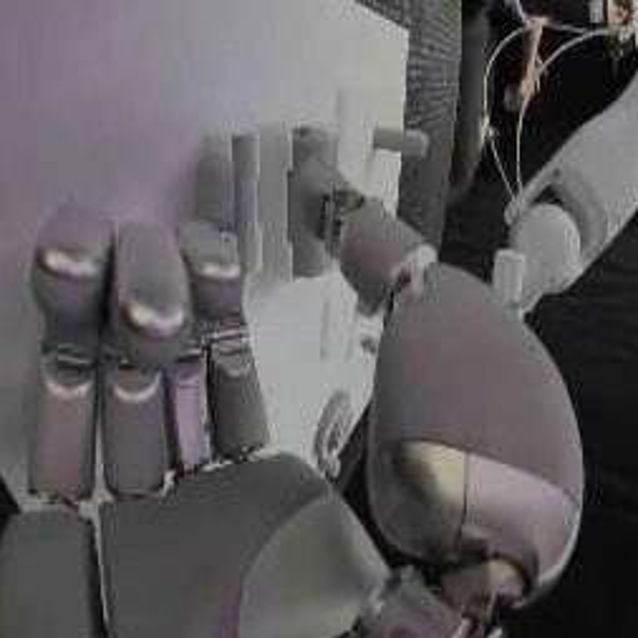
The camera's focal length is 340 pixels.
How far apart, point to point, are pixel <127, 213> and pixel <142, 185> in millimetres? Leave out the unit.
10
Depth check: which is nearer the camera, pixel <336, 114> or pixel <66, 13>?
pixel <66, 13>
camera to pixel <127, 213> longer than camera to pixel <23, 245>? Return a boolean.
True
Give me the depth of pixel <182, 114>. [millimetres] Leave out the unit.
116
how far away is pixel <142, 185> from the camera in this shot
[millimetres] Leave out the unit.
110
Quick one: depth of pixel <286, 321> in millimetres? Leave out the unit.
226
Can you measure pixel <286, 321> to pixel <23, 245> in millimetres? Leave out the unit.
164
